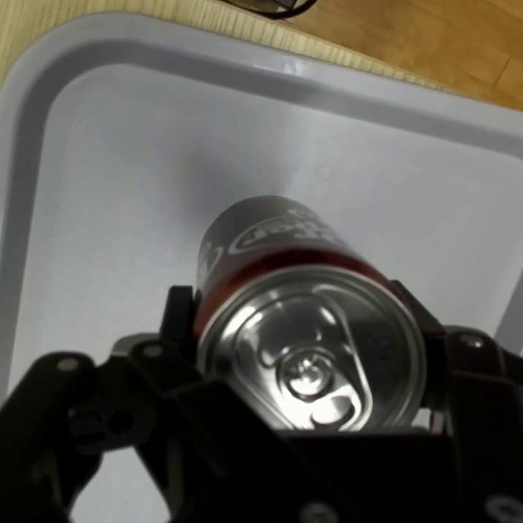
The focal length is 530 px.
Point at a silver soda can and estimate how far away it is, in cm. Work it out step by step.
Position in the image: (309, 333)
Edge pixels: (197, 310), (412, 315)
Apparent size = sqrt((412 - 197)^2 + (315 - 310)^2) = 215 px
True size ≈ 5.4 cm
Distance = focal length * true size / apparent size = 530 * 5.4 / 215 = 13.3 cm
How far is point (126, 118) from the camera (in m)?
0.249
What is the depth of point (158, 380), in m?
0.108
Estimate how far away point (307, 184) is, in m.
0.267
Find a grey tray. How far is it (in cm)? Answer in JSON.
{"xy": [163, 120], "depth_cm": 25.1}
